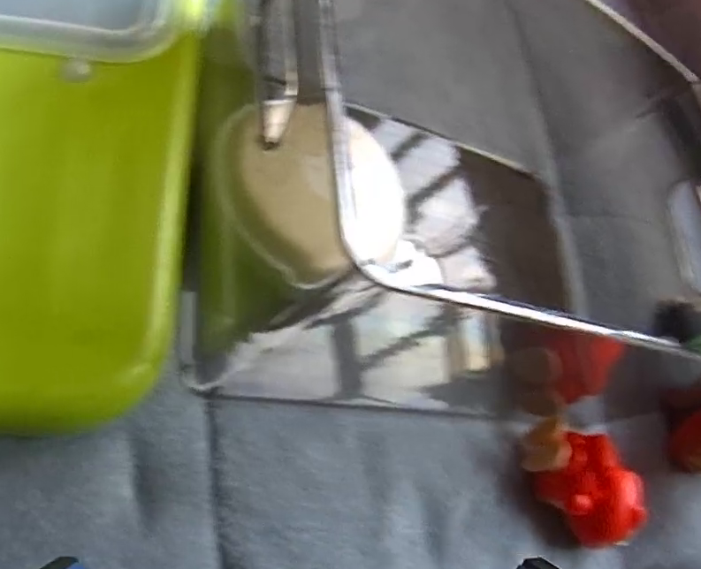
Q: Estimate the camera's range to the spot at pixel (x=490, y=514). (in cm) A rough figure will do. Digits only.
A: 35
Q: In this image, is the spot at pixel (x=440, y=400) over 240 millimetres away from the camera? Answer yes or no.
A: yes
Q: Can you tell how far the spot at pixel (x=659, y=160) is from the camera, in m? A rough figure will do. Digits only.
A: 0.41
